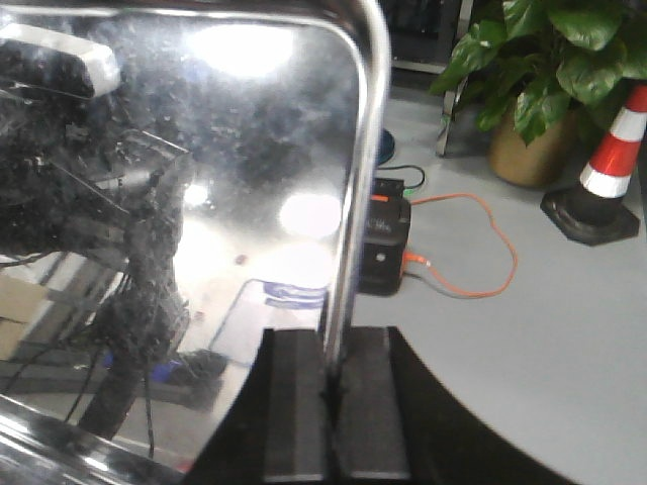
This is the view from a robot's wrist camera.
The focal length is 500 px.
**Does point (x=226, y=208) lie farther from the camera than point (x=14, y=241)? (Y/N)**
N

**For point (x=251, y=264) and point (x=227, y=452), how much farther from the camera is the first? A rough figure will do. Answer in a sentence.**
Taking point (x=227, y=452) as the reference, point (x=251, y=264) is farther away by 0.08 m.

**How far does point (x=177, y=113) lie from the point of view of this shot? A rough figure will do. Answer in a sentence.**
The distance between the lens and point (x=177, y=113) is 0.16 m.

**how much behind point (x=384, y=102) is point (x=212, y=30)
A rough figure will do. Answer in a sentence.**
Along the depth axis, point (x=212, y=30) lies beyond point (x=384, y=102) by 0.03 m.

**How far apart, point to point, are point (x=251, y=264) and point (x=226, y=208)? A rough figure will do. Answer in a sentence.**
From point (x=251, y=264) to point (x=226, y=208) it is 0.02 m.

